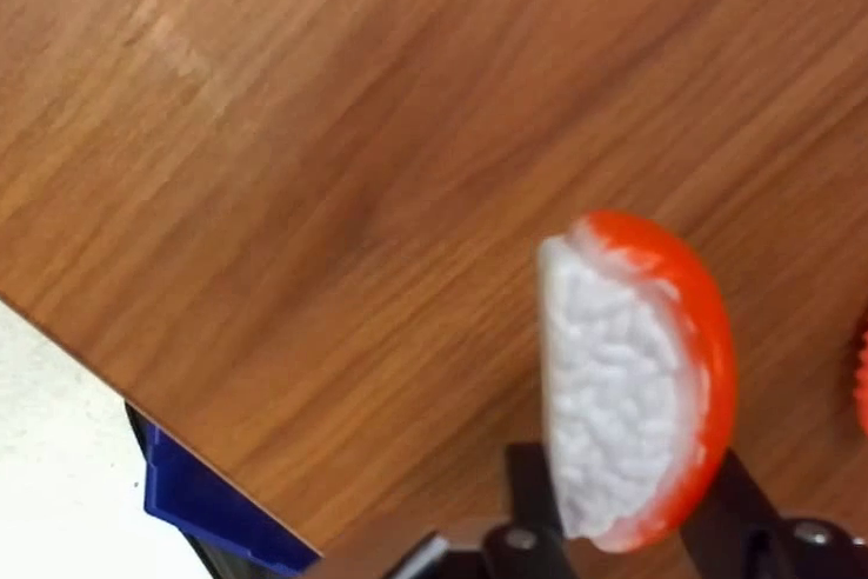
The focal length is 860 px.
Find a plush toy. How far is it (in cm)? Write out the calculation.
Pixel: (612, 387)
Opposite edges: (633, 217), (643, 545)
Span in pixels = sqrt((643 - 633)^2 + (545 - 217)^2) = 328 px
Actual span: about 5.6 cm
Depth = focal length * actual span / span in pixels = 860 * 5.6 / 328 = 14.7 cm
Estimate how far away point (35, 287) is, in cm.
21.7
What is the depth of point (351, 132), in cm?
20.7
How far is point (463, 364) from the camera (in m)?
0.232
